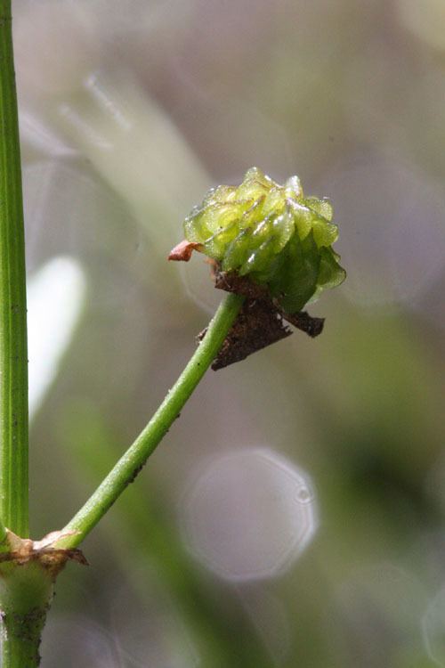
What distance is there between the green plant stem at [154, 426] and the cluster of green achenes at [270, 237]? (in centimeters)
0.8
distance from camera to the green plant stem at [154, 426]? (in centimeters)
4.5
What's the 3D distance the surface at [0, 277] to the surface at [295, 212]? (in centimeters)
1.1
